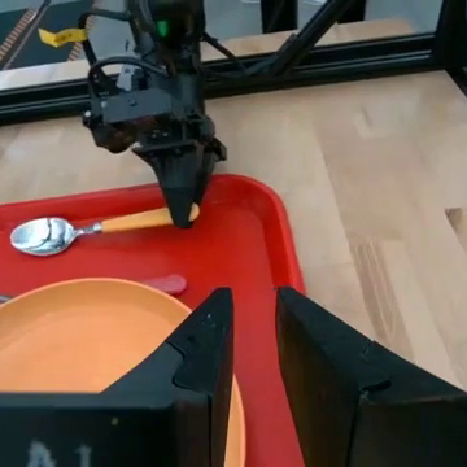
The lateral move that lines the hand up with the handle located at (144, 217) is 8.2 cm to the left.
